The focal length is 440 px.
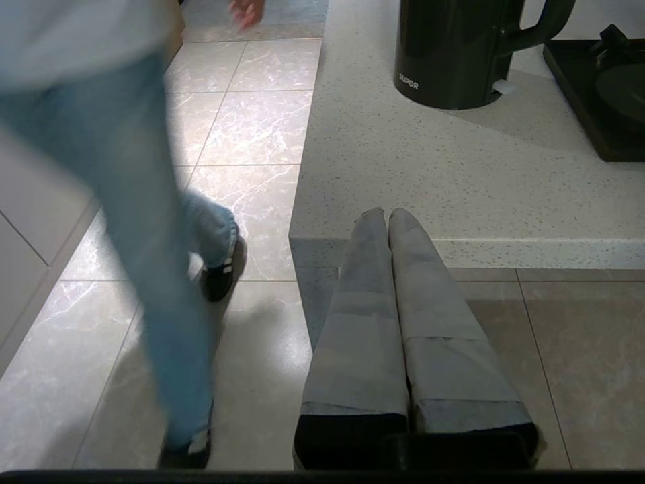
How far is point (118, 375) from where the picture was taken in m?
1.265

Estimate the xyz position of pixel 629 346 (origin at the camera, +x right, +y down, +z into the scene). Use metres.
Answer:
(0.895, 0.304, 1.206)

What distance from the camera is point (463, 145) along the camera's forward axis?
459 mm

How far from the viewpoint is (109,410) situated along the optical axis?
3.932 feet

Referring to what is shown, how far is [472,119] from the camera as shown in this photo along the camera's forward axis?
19.36 inches

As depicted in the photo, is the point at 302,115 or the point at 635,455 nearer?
the point at 635,455

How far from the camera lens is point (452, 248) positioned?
0.373m

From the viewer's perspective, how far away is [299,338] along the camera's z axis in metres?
1.302

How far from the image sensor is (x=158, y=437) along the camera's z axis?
3.713 feet

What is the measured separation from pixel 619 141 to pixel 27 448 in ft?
4.735

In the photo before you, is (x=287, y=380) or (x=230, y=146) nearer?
(x=287, y=380)

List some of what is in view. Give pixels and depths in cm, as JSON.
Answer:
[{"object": "tray", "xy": [593, 134], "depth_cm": 44.0}, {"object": "kettle", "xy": [453, 53], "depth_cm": 45.7}]

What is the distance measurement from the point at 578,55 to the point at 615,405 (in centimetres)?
98.2

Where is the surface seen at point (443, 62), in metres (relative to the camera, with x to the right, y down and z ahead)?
(0.133, -0.196, 0.468)

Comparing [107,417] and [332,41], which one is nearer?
[332,41]

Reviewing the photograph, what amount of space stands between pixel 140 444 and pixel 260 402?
1.027 ft

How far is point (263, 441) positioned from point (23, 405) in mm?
693

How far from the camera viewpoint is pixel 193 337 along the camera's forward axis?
93.8cm
